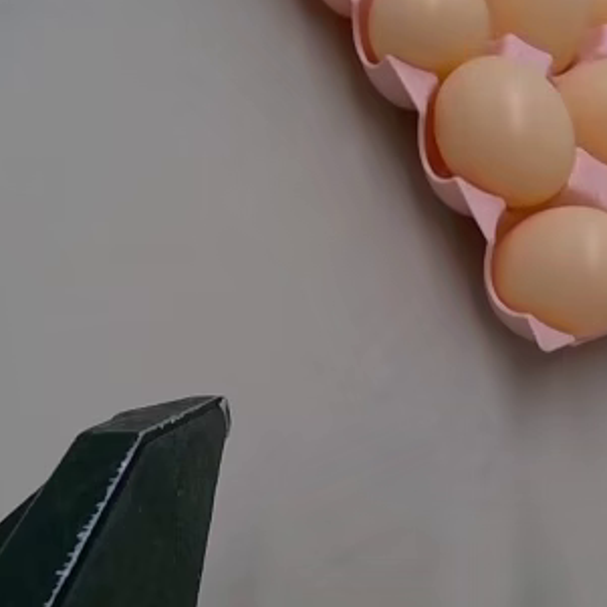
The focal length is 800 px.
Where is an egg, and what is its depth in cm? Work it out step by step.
Pixel: (573, 263)
Endpoints: (547, 323), (596, 210)
Apparent size = √((596 - 547)² + (323 - 210)²) = 123 px
True size ≈ 3.6 cm
Depth = focal length · true size / apparent size = 800 · 3.6 / 123 = 23.4 cm
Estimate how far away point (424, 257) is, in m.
0.253
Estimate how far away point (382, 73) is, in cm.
24.7
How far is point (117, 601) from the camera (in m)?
0.066
